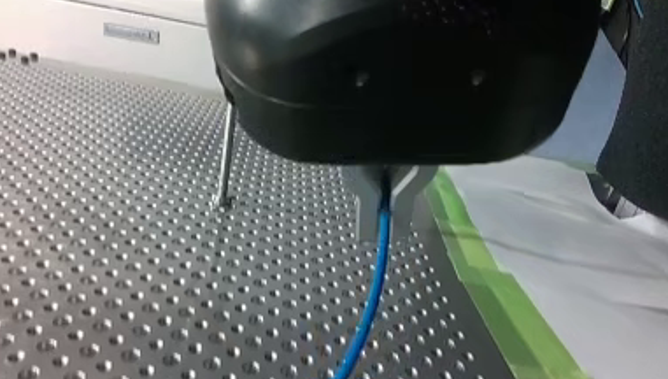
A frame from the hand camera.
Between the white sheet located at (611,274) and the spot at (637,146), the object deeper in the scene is the spot at (637,146).
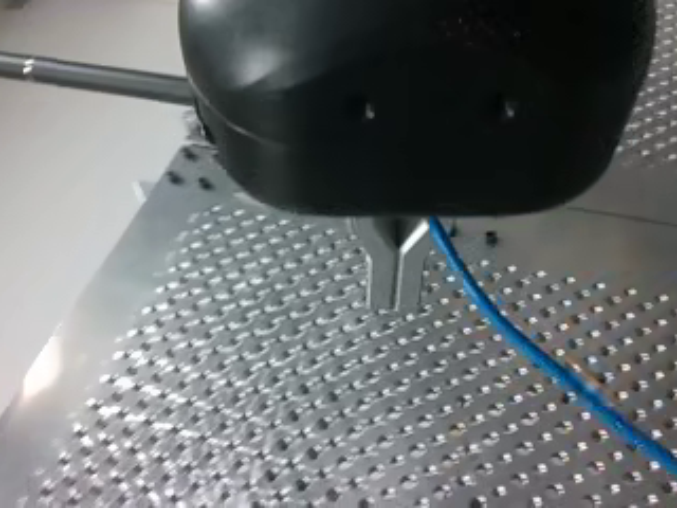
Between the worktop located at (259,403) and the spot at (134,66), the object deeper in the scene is the spot at (134,66).
